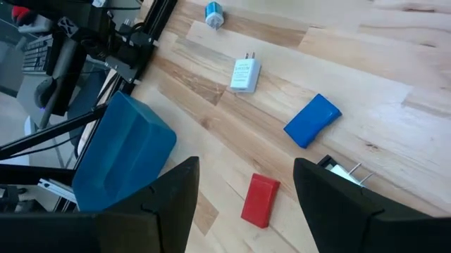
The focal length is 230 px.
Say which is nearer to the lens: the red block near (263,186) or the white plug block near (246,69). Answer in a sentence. Out of the red block near (263,186) and the white plug block near (246,69), closest to the camera is the red block.
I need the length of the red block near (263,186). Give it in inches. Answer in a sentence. Based on the photo, the length of the red block near (263,186) is estimated at 2.4 inches.
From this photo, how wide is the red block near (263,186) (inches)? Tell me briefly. In reality, the red block near (263,186) is 1.4 inches wide.
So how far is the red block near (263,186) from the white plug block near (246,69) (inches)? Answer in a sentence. The actual distance between the red block near (263,186) and the white plug block near (246,69) is close to 6.8 inches.
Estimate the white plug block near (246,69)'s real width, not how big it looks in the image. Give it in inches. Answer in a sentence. A gripper closing on the white plug block near (246,69) needs an opening of about 1.5 inches.
